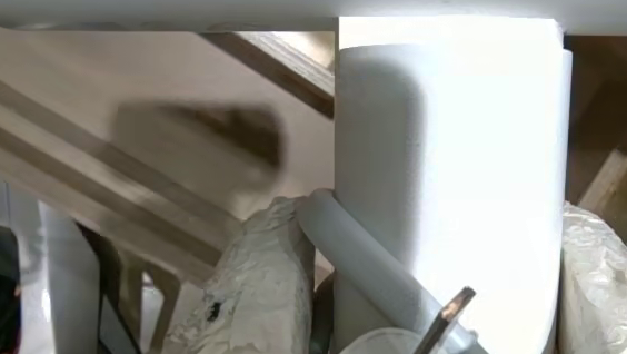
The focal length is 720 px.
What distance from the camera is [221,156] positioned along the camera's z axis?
0.765 m

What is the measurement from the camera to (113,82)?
0.747 m

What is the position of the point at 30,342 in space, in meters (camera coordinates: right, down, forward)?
(-0.303, 0.179, 0.778)

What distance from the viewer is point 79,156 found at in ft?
2.150

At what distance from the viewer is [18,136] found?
2.109 feet

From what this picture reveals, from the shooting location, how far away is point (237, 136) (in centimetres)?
76.4

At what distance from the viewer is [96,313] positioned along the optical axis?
79.9 cm

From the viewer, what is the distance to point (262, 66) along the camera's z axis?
757mm

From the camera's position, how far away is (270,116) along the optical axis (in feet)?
2.511

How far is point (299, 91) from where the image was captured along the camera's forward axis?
30.07 inches
